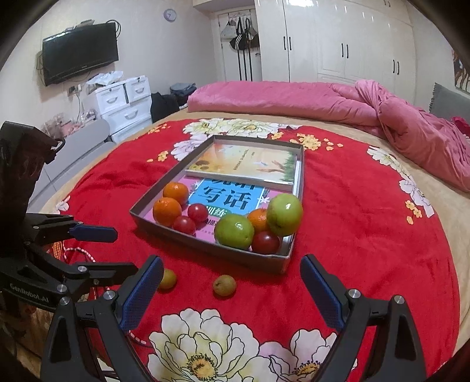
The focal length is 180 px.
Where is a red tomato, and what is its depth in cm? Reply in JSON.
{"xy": [183, 224], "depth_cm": 21.6}
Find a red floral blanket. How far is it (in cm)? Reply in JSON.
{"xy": [374, 231], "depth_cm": 20.6}
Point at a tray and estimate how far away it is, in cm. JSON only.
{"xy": [276, 263], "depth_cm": 17.2}
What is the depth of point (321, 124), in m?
0.58
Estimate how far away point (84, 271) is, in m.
0.09
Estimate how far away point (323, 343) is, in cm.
11.5
